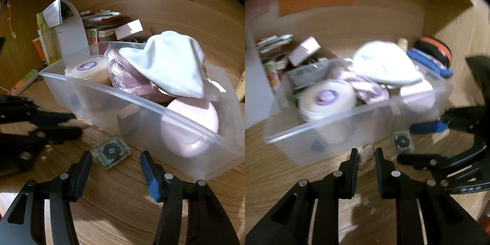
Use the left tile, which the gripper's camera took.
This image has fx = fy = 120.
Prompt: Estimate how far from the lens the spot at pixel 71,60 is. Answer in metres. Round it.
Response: 0.18 m from the camera.

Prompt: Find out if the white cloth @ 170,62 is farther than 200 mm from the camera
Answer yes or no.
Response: No

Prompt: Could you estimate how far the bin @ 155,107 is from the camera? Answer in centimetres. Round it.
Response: The bin @ 155,107 sits about 7 cm away.

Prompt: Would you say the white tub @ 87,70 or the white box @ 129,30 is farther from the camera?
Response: The white box lies farther out.

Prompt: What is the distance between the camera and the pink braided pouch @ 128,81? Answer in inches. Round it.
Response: I'd estimate 5 in.

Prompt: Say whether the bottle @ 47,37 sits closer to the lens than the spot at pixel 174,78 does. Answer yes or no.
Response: No

